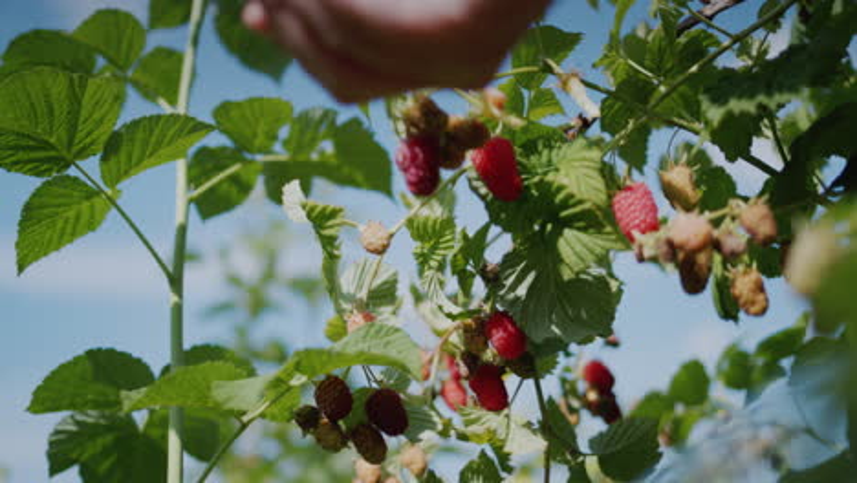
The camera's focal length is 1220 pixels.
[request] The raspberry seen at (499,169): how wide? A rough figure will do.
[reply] 15 millimeters.
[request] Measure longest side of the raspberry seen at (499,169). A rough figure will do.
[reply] 23 millimeters.
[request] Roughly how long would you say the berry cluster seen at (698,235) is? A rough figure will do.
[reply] 58 millimeters.
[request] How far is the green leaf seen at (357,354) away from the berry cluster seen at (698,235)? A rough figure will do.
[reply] 128 millimeters.
